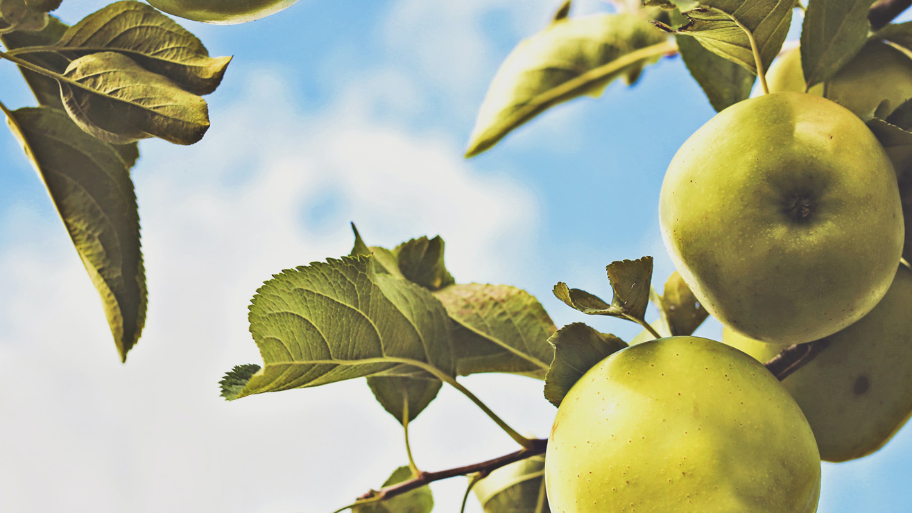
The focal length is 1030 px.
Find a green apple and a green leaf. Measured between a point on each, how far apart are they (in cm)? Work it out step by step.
Green apple: at (784, 218), depth ≈ 28.4 cm
Green leaf: at (91, 211), depth ≈ 33.8 cm
Gap across the image ≈ 21.4 cm
Depth gap = 33.8 - 28.4 = 5.4 cm
Total distance = sqrt(gap across the image^2 + depth gap^2) = sqrt(21.4^2 + 5.4^2) = 22.1 cm
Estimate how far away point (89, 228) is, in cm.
33.8
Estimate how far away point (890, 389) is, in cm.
34.6
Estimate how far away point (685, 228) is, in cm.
29.1
